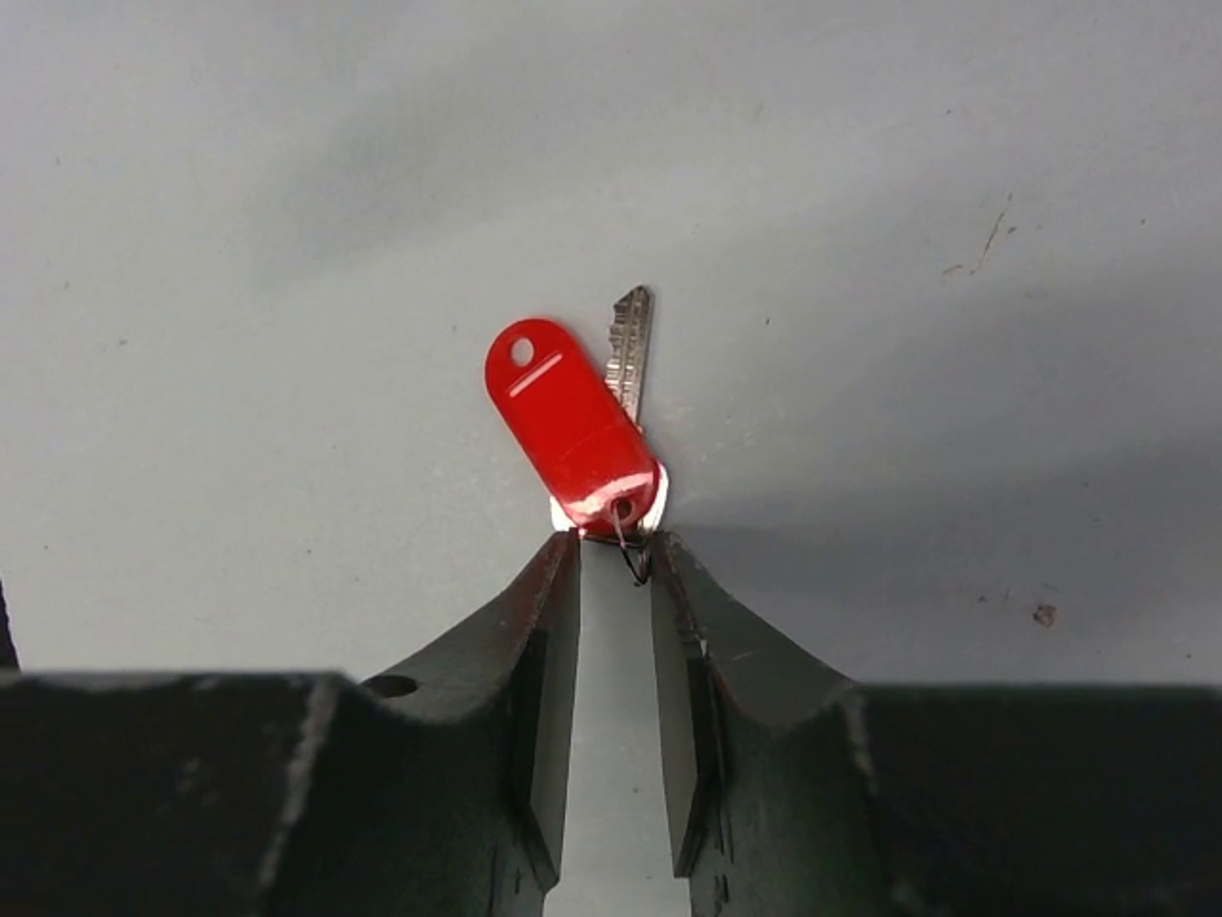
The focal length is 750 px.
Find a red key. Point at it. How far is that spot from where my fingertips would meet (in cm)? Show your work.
Where the fingertips would meet: at (613, 548), depth ≈ 14.9 cm
Red key: at (587, 449), depth ≈ 15.1 cm
Forward = object depth - fingertip depth = 15.1 - 14.9 = 0.2 cm
Right of the fingertips ≈ -0.5 cm
Down from the fingertips ≈ -2.0 cm
Straight-line distance = √(forward² + right² + down²) = √(0.2² + (-0.5)² + (-2.0)²) = 2.1 cm
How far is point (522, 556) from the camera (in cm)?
16.1
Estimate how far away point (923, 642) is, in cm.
14.2
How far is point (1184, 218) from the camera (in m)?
0.129
